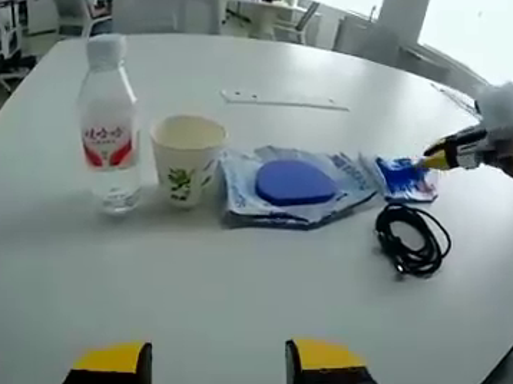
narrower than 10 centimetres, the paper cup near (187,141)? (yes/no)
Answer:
yes
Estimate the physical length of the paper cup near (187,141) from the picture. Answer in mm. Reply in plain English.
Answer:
The estimated length of the paper cup near (187,141) is 97 millimetres.
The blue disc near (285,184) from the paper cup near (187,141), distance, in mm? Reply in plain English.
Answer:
The distance of the blue disc near (285,184) from the paper cup near (187,141) is about 129 millimetres.
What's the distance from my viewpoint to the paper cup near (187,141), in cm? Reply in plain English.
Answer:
The distance from the camera to the paper cup near (187,141) is 31.6 centimetres.
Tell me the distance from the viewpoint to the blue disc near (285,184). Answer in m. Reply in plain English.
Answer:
The blue disc near (285,184) lies at roughly 0.358 metres from the camera.
